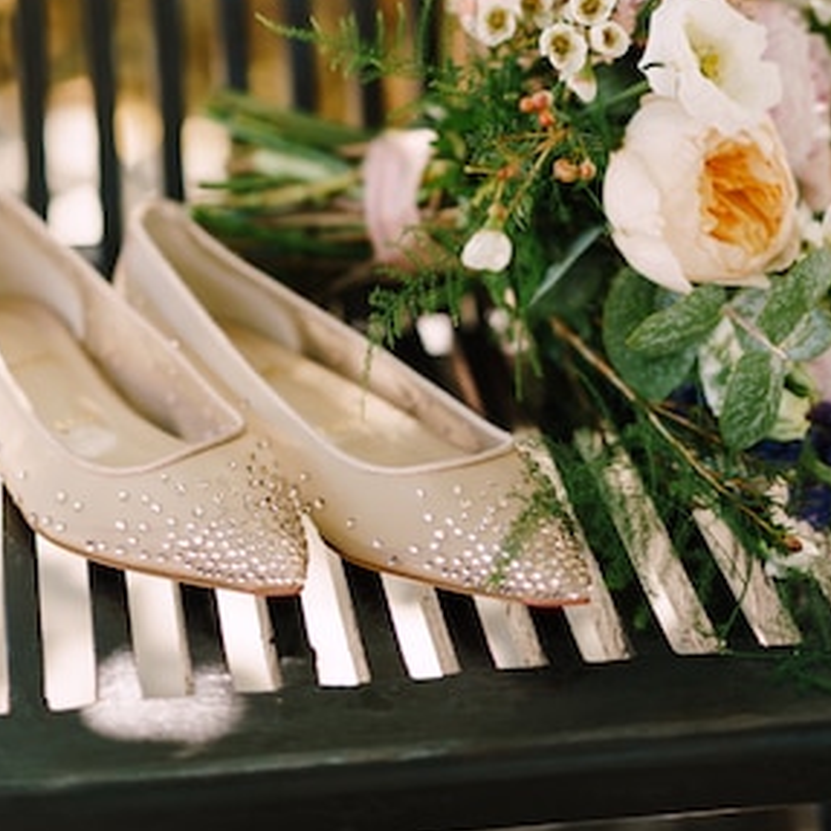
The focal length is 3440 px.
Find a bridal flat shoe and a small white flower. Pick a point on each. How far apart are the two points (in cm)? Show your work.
Bridal flat shoe: at (360, 427), depth ~ 140.2 cm
Small white flower: at (710, 59), depth ~ 126.8 cm
Offset in the image plane ~ 20.1 cm
Depth offset = 140.2 - 126.8 = 13.4 cm
Distance = sqrt(offset in the image plane**2 + depth offset**2) = sqrt(20.1**2 + 13.4**2) = 24.2 cm
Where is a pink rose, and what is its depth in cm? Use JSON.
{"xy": [395, 189], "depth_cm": 146.9}
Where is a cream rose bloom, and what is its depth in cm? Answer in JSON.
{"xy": [702, 198], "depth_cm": 124.5}
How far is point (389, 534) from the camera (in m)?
1.296
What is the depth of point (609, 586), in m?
1.271
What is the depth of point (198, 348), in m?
1.420
